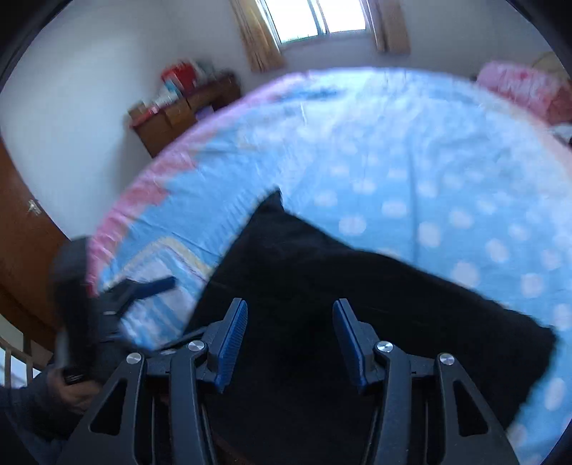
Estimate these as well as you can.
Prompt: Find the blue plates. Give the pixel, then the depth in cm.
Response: The camera can't see the blue plates from here.

Prompt: Estimate how far from the lens the spot at (x=292, y=314) is.
Response: 16.7 cm

Prompt: Find the depth of the spot at (x=122, y=145).
Response: 154.1 cm

Prompt: Check whether the camera can see a wooden dresser. Answer yes or no.
Response: Yes

